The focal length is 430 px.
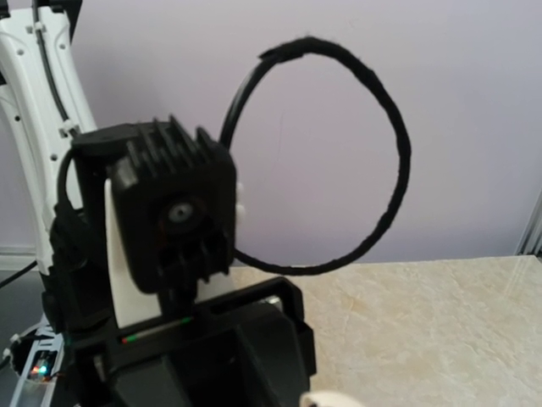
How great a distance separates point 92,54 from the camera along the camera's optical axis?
53.5cm

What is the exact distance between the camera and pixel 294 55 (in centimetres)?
15.2

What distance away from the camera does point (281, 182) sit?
66.7 cm

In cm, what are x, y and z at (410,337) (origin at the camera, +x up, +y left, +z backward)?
(-18.2, -19.5, -55.6)

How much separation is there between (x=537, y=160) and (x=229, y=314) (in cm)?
75.8

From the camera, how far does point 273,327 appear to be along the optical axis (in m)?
0.151

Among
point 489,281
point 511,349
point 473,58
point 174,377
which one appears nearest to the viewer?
point 174,377

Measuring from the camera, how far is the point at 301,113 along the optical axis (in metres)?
0.614

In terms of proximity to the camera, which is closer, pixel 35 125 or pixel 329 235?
pixel 35 125

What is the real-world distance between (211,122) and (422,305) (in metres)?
0.410

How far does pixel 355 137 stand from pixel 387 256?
0.824ft

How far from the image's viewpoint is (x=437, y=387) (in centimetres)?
48.4

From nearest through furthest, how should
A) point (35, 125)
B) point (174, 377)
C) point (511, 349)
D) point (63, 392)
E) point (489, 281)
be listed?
1. point (174, 377)
2. point (35, 125)
3. point (63, 392)
4. point (511, 349)
5. point (489, 281)

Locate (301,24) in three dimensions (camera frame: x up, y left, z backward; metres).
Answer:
(0.239, -0.047, -0.550)

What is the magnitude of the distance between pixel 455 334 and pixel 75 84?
556 mm

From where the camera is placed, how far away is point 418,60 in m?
0.593

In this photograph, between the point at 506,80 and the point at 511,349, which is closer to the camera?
the point at 511,349

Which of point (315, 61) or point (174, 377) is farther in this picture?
point (315, 61)

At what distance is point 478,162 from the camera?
2.282 ft

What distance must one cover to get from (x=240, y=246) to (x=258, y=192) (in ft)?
0.346

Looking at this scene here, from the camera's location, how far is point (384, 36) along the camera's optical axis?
56.9 centimetres

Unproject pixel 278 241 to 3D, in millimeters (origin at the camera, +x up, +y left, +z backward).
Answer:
(-63, -19, -724)

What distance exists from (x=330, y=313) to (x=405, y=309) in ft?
0.375
